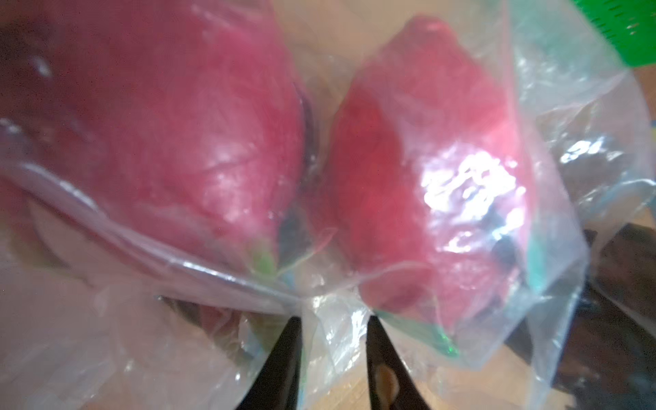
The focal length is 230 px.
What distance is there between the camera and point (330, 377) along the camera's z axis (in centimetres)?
14.9

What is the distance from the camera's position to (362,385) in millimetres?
159

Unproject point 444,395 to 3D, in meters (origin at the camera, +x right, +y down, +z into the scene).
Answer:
(0.089, 0.146, 0.182)

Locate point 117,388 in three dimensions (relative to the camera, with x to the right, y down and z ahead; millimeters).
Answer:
(-110, 91, 117)

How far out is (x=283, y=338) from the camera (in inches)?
3.12

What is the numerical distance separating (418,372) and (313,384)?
80mm

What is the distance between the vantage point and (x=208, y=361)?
13.0cm

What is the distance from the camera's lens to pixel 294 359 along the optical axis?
7.7 cm

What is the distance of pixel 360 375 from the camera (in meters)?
0.16

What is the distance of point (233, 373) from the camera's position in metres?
0.13

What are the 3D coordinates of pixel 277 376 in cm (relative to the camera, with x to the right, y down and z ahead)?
(-1.5, 4.7, 6.5)

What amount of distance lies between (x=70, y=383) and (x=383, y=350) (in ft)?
0.51

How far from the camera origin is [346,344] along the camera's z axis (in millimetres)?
147

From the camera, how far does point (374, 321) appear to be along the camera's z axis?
0.286 ft
